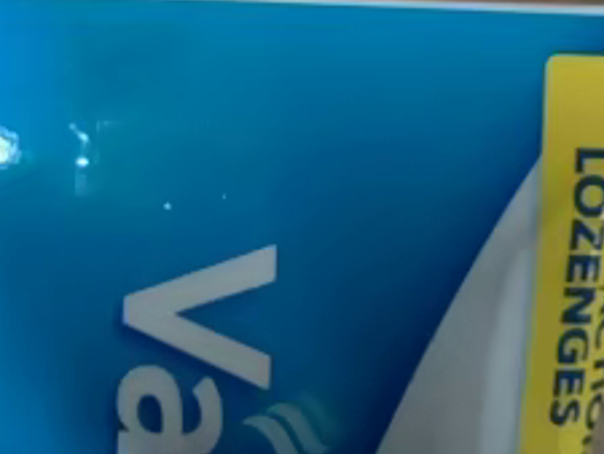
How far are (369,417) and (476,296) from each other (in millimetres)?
12

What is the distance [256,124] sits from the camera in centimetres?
6.2

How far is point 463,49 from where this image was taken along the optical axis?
6.4cm

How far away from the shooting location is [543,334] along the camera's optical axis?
0.068 metres

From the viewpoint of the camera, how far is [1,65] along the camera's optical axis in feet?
0.191

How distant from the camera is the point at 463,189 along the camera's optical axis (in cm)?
6.5

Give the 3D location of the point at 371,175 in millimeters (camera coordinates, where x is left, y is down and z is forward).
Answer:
(-5, -4, 64)

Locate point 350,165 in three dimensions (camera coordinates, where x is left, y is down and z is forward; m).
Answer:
(-0.003, -0.004, 0.064)

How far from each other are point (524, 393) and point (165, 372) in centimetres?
2.7

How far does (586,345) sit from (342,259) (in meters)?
0.020

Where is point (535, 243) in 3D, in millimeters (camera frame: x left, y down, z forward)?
(-16, 1, 67)

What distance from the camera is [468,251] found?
6.6 centimetres

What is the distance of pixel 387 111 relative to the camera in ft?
0.208

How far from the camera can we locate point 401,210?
0.065 metres

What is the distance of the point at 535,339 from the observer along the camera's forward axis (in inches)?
2.67

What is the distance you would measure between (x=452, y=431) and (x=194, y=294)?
0.022 m
